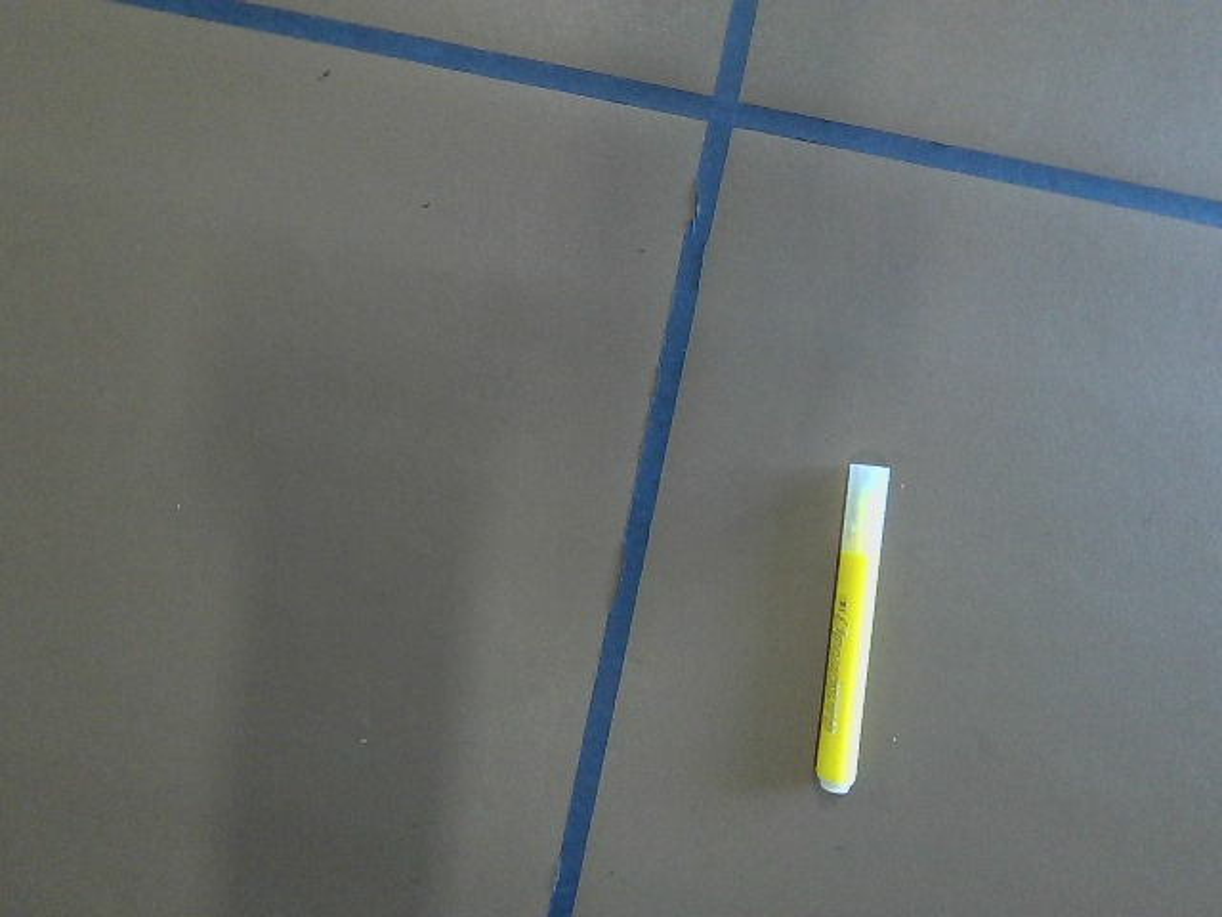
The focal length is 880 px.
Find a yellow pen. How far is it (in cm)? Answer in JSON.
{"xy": [867, 478], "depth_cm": 35.5}
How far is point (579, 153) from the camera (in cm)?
35.4
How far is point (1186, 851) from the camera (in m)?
0.368
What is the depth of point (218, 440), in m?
0.356
